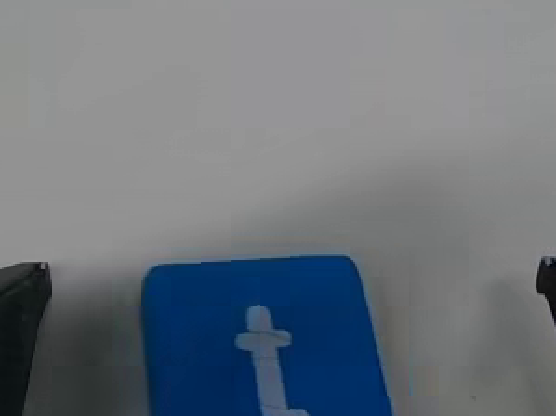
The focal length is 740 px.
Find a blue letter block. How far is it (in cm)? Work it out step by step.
Position in the image: (272, 377)
Opposite edges: (150, 388), (379, 367)
Span in the image = sqrt((379 - 150)^2 + (388 - 367)^2) = 230 px
True span ≈ 3.2 cm
Depth = focal length * true span / span in the image = 740 * 3.2 / 230 = 10.3 cm
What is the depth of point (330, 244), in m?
0.125
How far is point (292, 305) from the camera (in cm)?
10.6
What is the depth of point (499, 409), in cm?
11.3
